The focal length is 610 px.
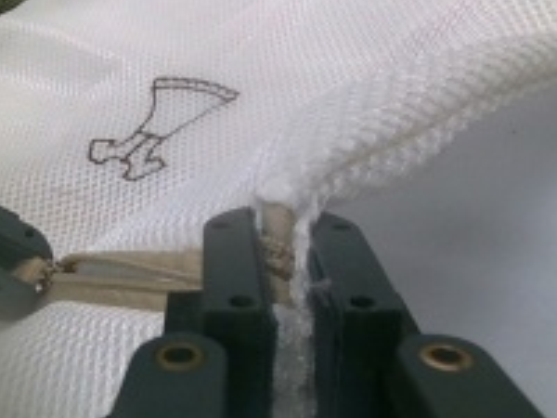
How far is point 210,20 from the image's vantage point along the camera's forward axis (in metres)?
0.357

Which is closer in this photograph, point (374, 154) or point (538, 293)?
point (374, 154)

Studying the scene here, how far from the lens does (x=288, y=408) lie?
8.7 centimetres

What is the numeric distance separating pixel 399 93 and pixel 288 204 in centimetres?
4.4

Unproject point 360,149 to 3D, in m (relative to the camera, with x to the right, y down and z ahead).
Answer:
(0.017, -0.013, 0.133)

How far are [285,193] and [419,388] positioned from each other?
6.2 cm

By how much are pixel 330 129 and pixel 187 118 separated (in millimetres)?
170

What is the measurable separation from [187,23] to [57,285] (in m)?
0.221

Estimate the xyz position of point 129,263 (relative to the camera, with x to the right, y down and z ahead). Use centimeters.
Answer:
(-4.5, 1.6, 17.7)

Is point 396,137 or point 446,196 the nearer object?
point 396,137

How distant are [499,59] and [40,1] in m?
0.372

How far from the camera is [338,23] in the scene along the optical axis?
12.44 inches

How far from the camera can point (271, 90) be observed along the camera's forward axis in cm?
29.4

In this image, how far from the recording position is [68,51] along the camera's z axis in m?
0.361

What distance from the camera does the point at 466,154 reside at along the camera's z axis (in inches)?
10.13

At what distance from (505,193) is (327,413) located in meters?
0.182

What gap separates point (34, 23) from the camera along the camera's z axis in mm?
393

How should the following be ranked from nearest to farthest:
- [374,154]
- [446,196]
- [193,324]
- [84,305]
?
[193,324], [374,154], [84,305], [446,196]

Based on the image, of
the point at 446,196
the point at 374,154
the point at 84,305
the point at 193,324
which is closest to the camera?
the point at 193,324

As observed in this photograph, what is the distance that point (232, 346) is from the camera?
0.253 feet

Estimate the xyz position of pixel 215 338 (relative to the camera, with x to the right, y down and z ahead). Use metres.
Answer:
(-0.008, 0.017, 0.077)

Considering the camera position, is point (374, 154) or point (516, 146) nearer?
point (374, 154)

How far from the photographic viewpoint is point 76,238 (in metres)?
0.252
